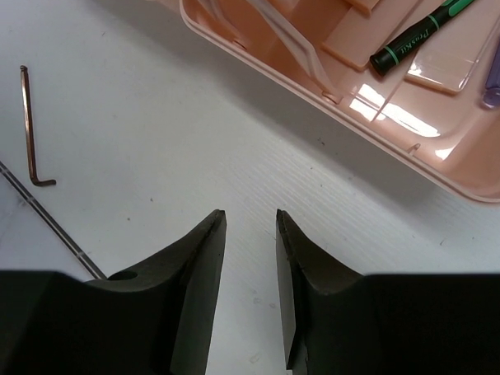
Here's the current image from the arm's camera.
**To line up the gripper with the dark-handled precision screwdriver near (429, 25), which way, left or right, should the gripper be moved in the camera's view?**
Right

**Turn the image a quarter turn counterclockwise. Which of the dark-handled precision screwdriver near (429, 25) or the loose hex key near (29, 119) would then be further left?**
The dark-handled precision screwdriver

**Put a dot at the midpoint of the dark-handled precision screwdriver near (429, 25) and the loose hex key near (29, 119): is the dark-handled precision screwdriver near (429, 25) to the dot's right or left?**
Right

**If the gripper always grabs whichever remaining object is closest to the camera, would it grab the loose hex key near (29, 119) earlier than the dark-handled precision screwdriver near (429, 25)?**
No

**If a second camera were placed far out along the first camera's view direction, facing back at it, which object would it see as closer, the dark-handled precision screwdriver near (429, 25) or the loose hex key near (29, 119)?**
The loose hex key

